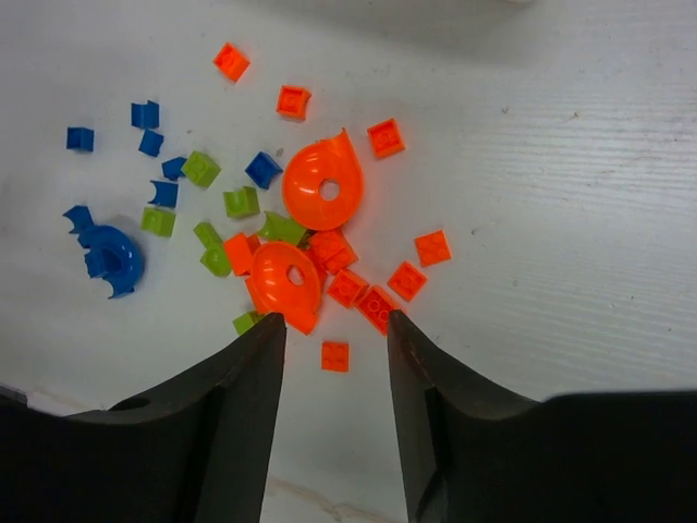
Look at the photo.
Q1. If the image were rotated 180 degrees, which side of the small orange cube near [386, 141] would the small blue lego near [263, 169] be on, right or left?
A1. right

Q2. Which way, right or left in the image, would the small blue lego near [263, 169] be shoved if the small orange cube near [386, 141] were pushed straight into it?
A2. left

